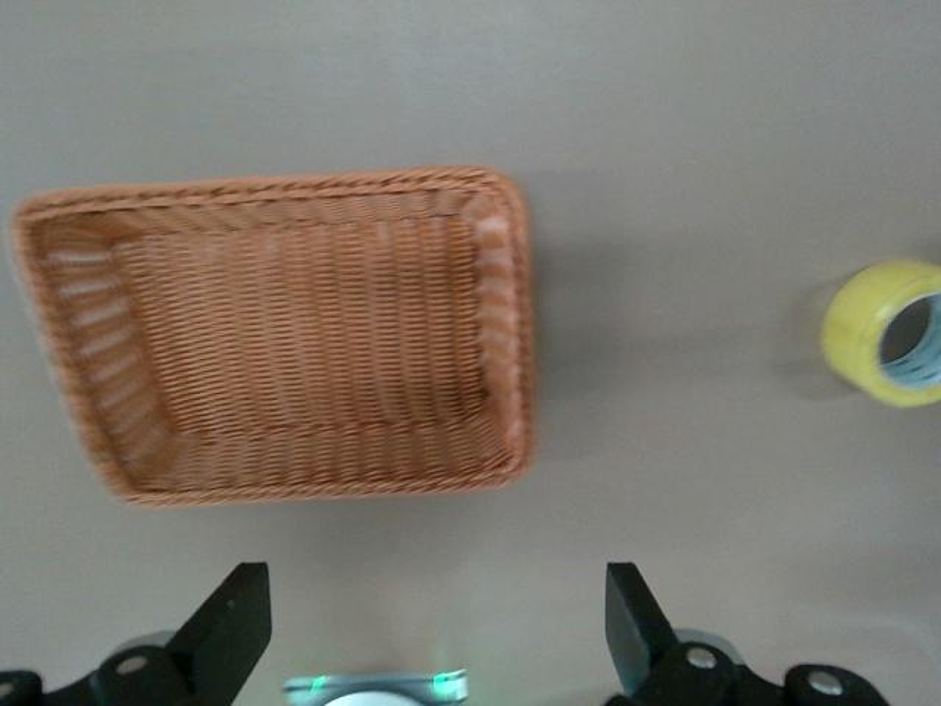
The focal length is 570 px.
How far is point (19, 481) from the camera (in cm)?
50.7
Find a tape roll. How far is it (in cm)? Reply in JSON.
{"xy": [884, 290], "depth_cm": 43.1}
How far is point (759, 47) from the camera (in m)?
0.396
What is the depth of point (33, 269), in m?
0.376
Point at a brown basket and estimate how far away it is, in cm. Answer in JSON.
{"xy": [285, 337], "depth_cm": 45.9}
